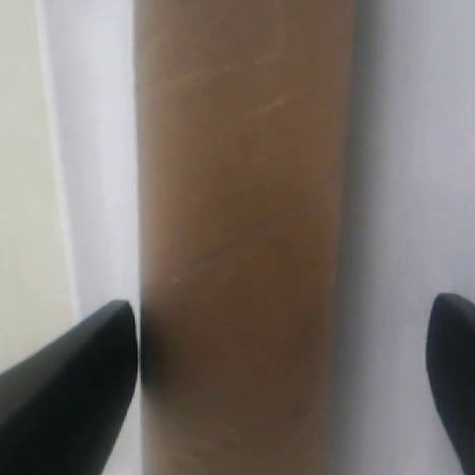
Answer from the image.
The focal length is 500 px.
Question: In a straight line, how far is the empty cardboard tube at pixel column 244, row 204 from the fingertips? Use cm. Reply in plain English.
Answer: The distance from the fingertips to the empty cardboard tube at pixel column 244, row 204 is 4.0 centimeters.

